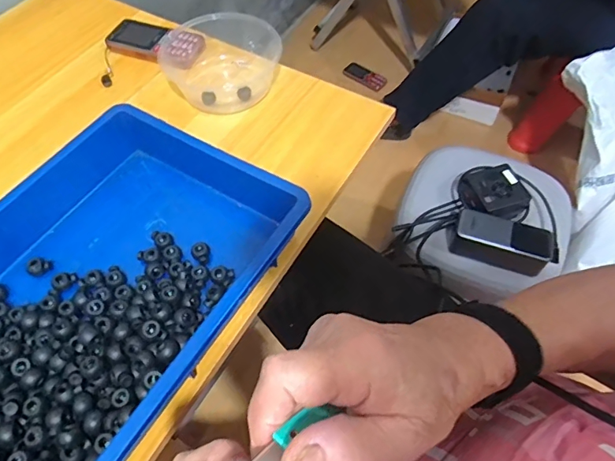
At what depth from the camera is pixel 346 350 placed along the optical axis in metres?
0.214

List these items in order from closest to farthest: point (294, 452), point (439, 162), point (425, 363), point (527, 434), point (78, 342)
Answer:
point (294, 452) → point (425, 363) → point (527, 434) → point (78, 342) → point (439, 162)

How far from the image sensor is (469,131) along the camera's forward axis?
127.0 cm

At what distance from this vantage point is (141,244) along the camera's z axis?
0.457 m

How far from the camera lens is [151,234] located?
0.461 metres

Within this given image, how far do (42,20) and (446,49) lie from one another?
0.802 meters

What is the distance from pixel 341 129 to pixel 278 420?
0.408 m

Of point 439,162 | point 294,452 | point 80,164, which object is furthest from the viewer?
point 439,162

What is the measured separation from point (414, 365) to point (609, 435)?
13.0cm

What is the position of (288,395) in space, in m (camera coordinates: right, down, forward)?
(-0.009, 0.075, 0.206)

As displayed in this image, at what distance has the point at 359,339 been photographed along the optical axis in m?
0.218

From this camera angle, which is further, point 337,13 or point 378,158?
point 337,13

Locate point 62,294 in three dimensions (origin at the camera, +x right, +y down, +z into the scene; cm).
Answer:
(-22.8, 5.9, 42.3)

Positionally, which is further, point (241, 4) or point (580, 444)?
point (241, 4)

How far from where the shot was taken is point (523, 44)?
0.902 m

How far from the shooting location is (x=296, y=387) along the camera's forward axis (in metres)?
0.205

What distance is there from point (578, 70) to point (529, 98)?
474mm

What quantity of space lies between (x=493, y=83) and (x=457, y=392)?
141.0 centimetres

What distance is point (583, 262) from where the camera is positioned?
0.900 meters

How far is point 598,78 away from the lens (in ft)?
2.702

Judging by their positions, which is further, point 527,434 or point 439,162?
point 439,162

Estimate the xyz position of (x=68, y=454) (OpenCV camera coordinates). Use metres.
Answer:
(-0.177, 0.165, 0.336)

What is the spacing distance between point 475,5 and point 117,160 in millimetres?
759
